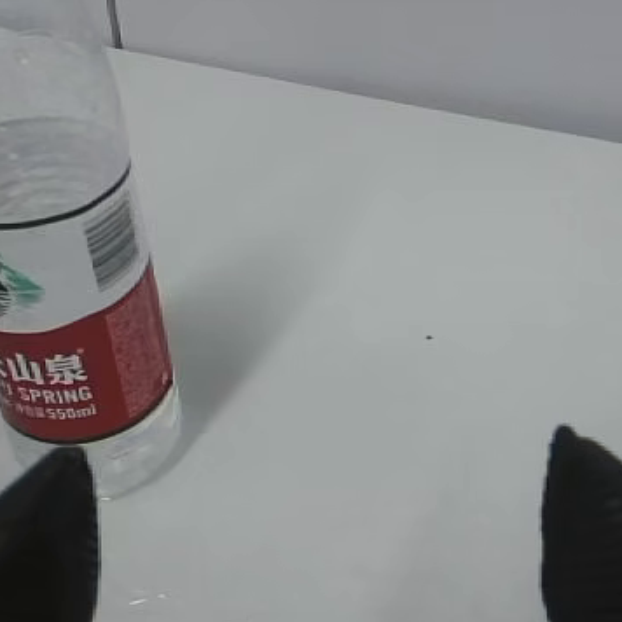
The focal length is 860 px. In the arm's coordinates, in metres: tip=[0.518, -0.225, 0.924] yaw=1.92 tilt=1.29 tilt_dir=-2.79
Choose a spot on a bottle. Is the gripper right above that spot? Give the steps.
Bottle: pixel (46, 280)
Going straight down, the gripper lands: below the picture
Offset right in the picture ≈ -0.078 m
Offset up in the picture ≈ 0.122 m
Picture right, in the arm's axes = (cos(yaw), sin(yaw)) = (cos(1.92), sin(1.92)) = (-0.342, 0.940)
Picture up, in the arm's axes = (-sin(yaw), cos(yaw)) = (-0.940, -0.342)
Move = offset right × picture right + offset up × picture up = -0.078 × (-0.342, 0.940) + 0.122 × (-0.940, -0.342) = (-0.088, -0.115) m
New position = tip + move = (0.518, -0.225) + (-0.088, -0.115) = (0.430, -0.340) m
Length of the move = √((-0.088)² + (-0.115)²) = 0.145 m
Lined up (within 0.02 m)? 0.145 ≥ 0.02, so no
